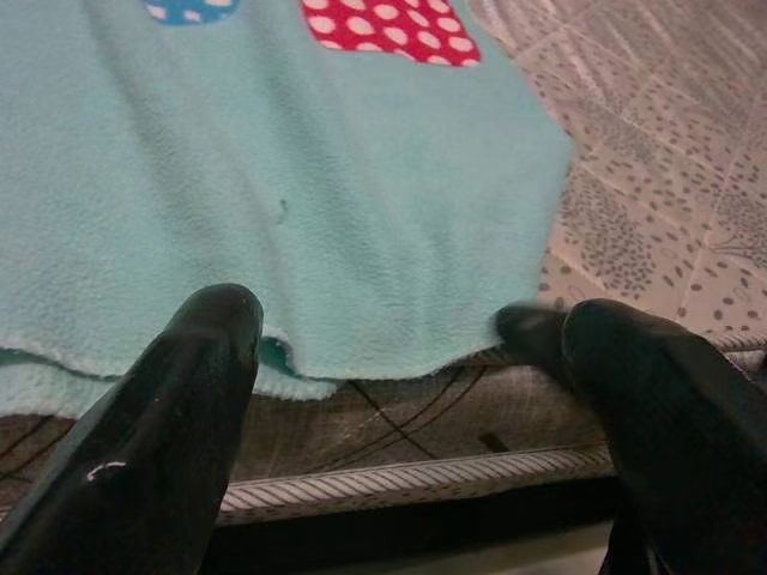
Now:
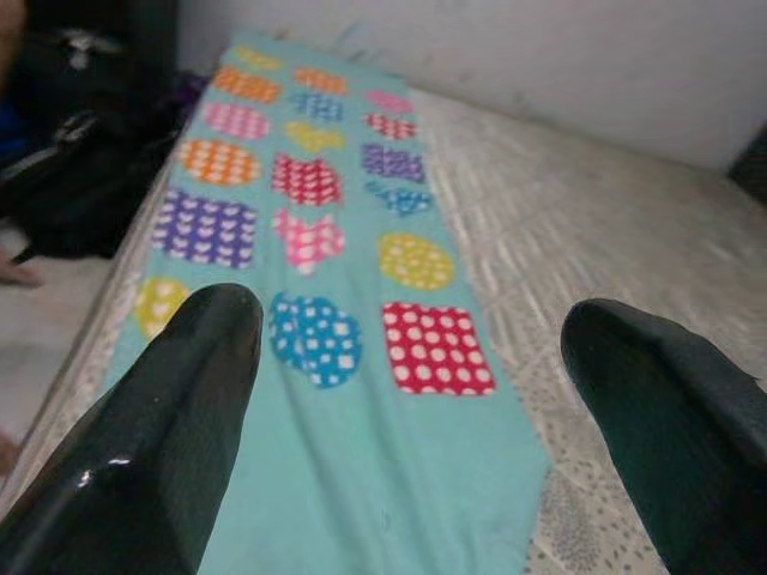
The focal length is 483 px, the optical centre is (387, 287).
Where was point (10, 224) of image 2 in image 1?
out of view
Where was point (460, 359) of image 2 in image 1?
[424, 23]
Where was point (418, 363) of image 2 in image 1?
[352, 15]
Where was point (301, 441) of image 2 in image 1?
[113, 86]
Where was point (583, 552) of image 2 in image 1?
[629, 267]
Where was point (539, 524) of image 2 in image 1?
[560, 228]
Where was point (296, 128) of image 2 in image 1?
out of view
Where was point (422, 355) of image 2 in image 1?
[358, 6]
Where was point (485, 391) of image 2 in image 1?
[465, 62]
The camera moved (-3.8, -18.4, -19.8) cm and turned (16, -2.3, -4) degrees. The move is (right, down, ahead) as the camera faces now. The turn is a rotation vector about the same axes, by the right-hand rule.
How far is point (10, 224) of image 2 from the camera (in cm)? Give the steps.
In image 1: out of view, so can't triangulate
Depth: about 104.2 cm
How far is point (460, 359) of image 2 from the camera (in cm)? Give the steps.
In image 1: (424, 23)
Lens distortion: small
Corrected for the turn = (424, 23) rotated by (-16, 2.3, 4) degrees = (451, 181)
Disparity in y = 181 - 359 = -178 px
Pixels from centre = 181 - 287 = -106 px
Depth = (focal length * move down - pixels from centre * move ahead) / disparity = (483 * (-18.4) - (-106) * (-19.8)) / (-178) = (-8887.2 - 2098.8) / (-178) = -10986 / (-178) = 61.7 cm
